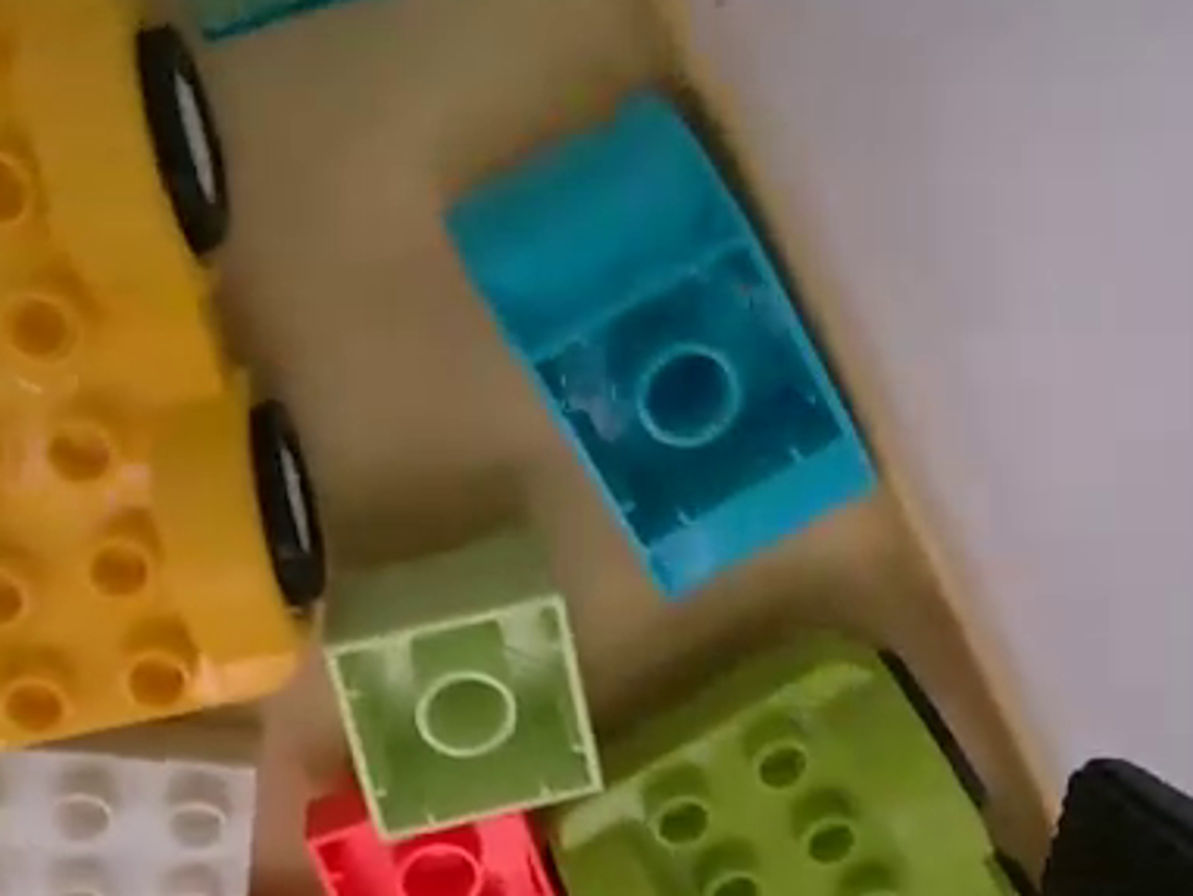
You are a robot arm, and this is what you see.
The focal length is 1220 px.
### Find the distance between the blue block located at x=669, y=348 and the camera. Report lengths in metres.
0.153 m

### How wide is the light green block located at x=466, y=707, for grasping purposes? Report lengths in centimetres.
3.2 cm

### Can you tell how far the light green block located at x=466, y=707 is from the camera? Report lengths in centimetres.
16.9 cm

